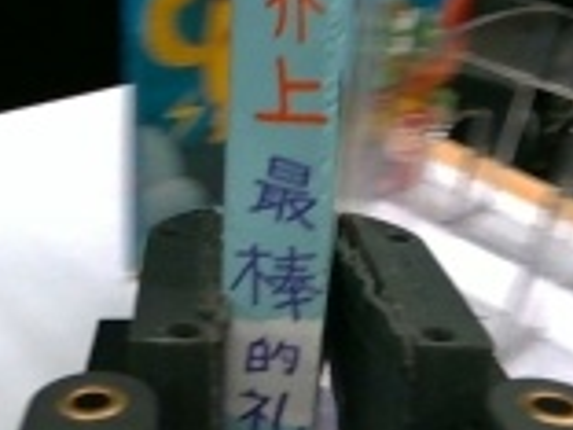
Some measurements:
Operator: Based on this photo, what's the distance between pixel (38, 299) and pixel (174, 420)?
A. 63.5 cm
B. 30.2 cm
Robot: B.
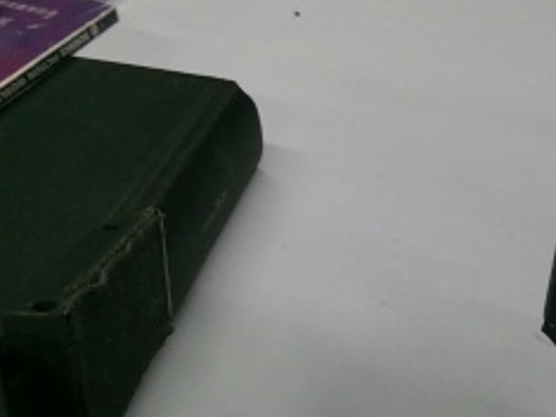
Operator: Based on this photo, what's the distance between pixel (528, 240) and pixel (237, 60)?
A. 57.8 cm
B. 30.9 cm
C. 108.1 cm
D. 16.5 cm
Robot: D.
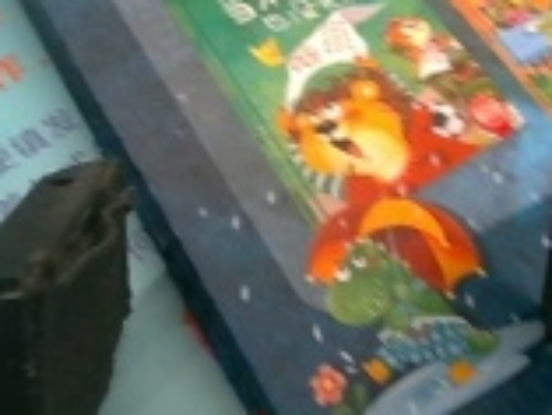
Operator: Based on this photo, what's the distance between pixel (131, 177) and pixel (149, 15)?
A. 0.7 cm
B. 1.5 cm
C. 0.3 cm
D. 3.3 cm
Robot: D.
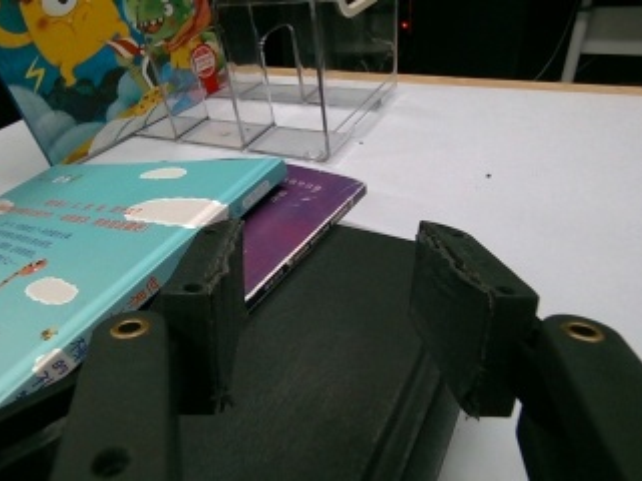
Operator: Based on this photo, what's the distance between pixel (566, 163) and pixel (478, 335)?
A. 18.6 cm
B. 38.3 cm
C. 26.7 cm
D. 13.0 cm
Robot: C.
